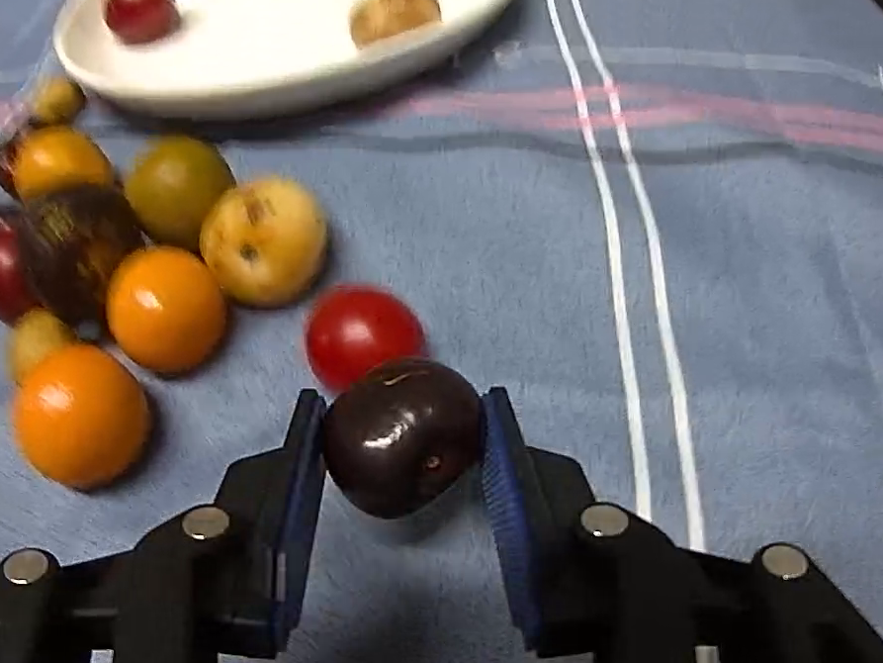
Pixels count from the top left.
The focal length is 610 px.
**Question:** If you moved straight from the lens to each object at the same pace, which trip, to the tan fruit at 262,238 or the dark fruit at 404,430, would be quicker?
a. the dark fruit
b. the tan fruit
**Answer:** a

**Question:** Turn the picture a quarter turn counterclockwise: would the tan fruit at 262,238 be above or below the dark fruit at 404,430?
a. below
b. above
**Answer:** a

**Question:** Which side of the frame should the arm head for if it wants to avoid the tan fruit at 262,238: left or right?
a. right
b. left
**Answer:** a

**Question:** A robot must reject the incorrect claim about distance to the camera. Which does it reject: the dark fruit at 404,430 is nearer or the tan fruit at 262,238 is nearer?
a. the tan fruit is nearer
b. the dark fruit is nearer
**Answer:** a

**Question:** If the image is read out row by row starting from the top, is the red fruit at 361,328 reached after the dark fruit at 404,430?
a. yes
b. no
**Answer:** b

